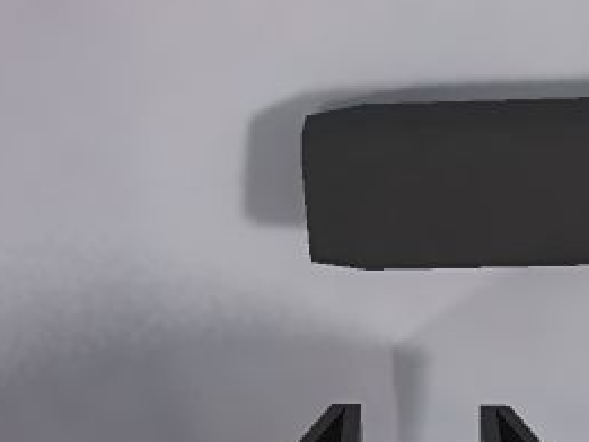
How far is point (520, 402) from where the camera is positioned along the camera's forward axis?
131 millimetres

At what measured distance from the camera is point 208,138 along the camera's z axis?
11.1 cm

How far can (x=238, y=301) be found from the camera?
127mm

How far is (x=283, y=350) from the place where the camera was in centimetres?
13.0

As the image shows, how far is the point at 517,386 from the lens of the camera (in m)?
0.13

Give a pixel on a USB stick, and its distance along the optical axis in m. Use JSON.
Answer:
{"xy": [547, 181], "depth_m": 0.104}
